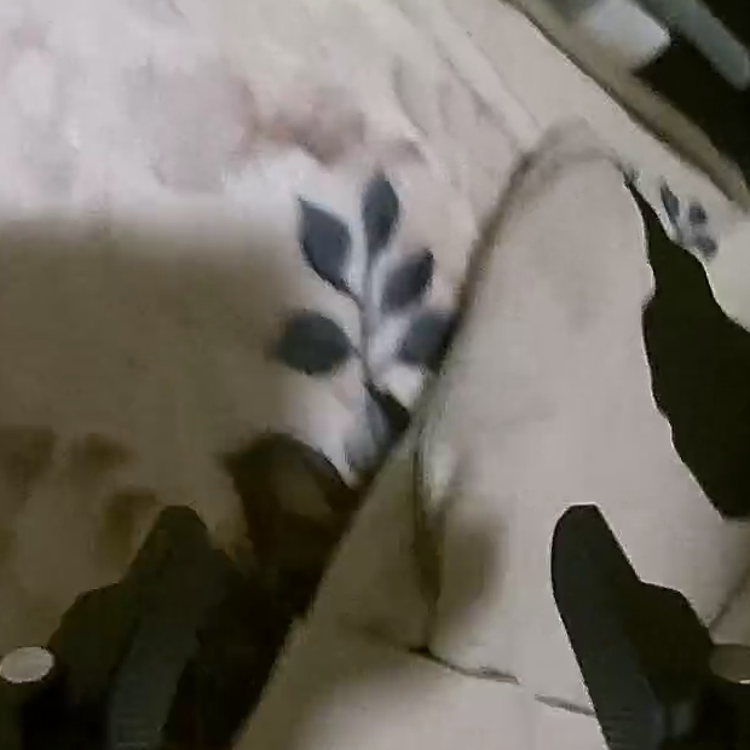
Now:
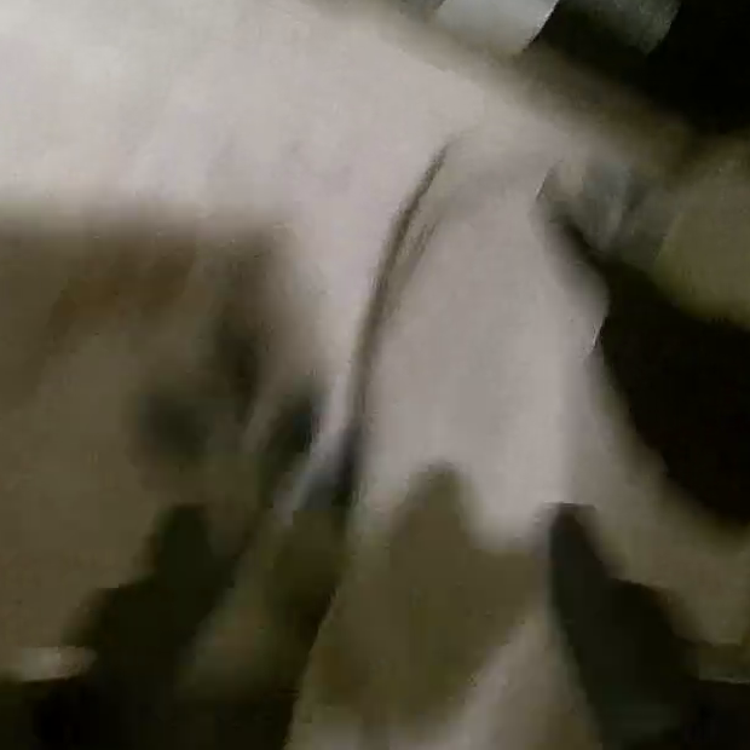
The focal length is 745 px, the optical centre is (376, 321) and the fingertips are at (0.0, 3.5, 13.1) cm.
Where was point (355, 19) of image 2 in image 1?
[514, 11]
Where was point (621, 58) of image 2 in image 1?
[704, 102]
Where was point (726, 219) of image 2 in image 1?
out of view
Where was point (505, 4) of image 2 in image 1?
[630, 27]
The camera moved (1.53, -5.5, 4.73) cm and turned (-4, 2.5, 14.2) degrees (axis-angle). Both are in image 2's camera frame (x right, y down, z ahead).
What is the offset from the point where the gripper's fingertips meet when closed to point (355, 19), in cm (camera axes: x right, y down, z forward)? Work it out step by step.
In image 1: (514, 11)
Lens distortion: too large to triangulate
Estimated depth ≈ 21.9 cm
Right of the camera ≈ -0.7 cm
Down from the camera ≈ -9.4 cm
From the fingertips = (right, down, depth) − fingertips = (-0.7, -9.4, 21.9) − (0.0, 3.5, 13.1) = (-0.7, -12.9, 8.8) cm
If I closed now, would that point be between the fingertips? no
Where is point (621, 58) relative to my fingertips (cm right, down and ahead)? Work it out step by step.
In image 1: (704, 102)
Lens distortion: too large to triangulate
Estimated depth ≈ 25.5 cm
Right of the camera ≈ 9.1 cm
Down from the camera ≈ -9.8 cm
From the fingertips = (right, down, depth) − fingertips = (9.1, -9.8, 25.5) − (0.0, 3.5, 13.1) = (9.1, -13.3, 12.4) cm
If I closed now, would that point be between the fingertips? no
